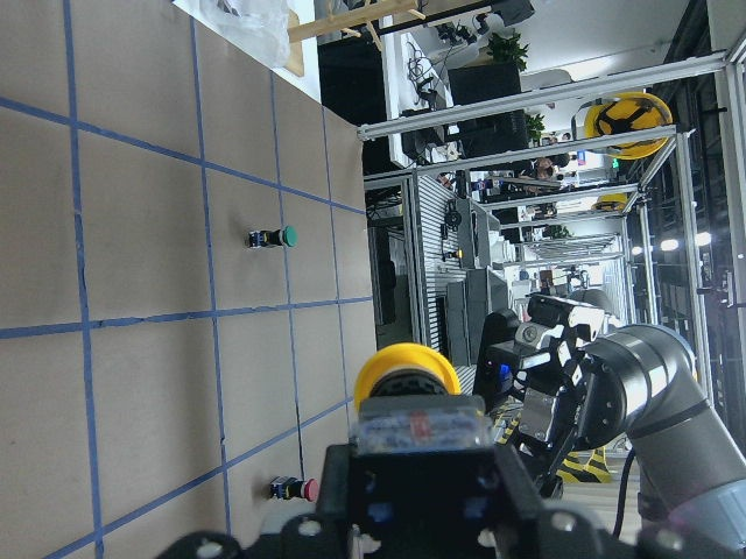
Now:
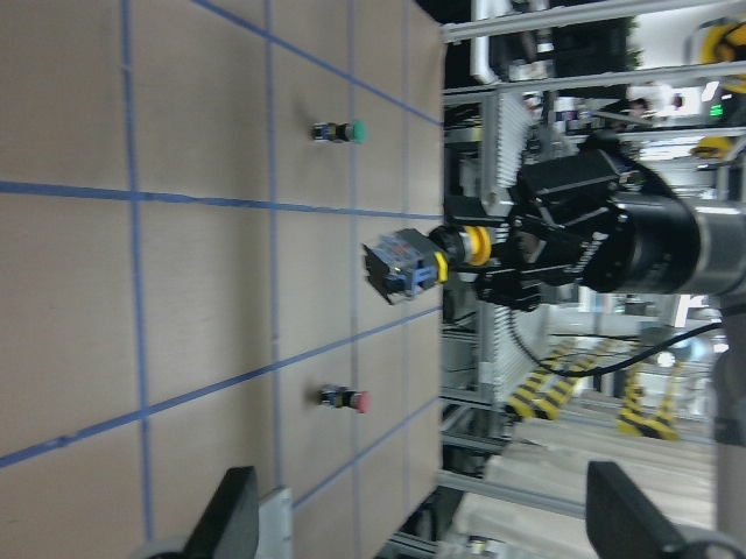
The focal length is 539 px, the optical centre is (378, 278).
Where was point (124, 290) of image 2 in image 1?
[77, 416]
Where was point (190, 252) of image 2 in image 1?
[138, 369]
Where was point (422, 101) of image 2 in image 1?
[346, 195]
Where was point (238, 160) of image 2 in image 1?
[180, 277]
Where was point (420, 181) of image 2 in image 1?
[349, 268]
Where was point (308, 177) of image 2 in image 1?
[246, 282]
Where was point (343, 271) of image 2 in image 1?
[284, 364]
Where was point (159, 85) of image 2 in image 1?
[104, 221]
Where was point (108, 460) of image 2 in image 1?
out of view
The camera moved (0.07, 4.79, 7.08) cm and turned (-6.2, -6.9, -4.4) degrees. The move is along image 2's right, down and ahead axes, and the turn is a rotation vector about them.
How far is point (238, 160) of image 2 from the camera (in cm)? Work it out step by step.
Match in image 1: (180, 277)
Lens distortion: small
With the camera's turn undone = (180, 277) rotated by (6.2, 6.9, 4.4) degrees = (253, 207)
Parallax in y = 207 − 160 = 47 px
Pixels from centre = 207 − 278 = -71 px
Depth = (focal length × move down − pixels from centre × move ahead) ÷ parallax = (539 × 4.79 − (-71) × 7.08) ÷ 47 = (2581.81 − (-502.68)) ÷ 47 = 3084.49 ÷ 47 = 65.6 cm
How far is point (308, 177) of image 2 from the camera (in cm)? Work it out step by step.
Match in image 1: (246, 282)
Lens distortion: small
With the camera's turn undone = (246, 282) rotated by (6.2, 6.9, 4.4) degrees = (315, 216)
Parallax in y = 216 − 177 = 39 px
Pixels from centre = 216 − 278 = -62 px
Depth = (focal length × move down − pixels from centre × move ahead) ÷ parallax = (539 × 4.79 − (-62) × 7.08) ÷ 39 = (2581.81 − (-438.96)) ÷ 39 = 3020.77 ÷ 39 = 77.5 cm
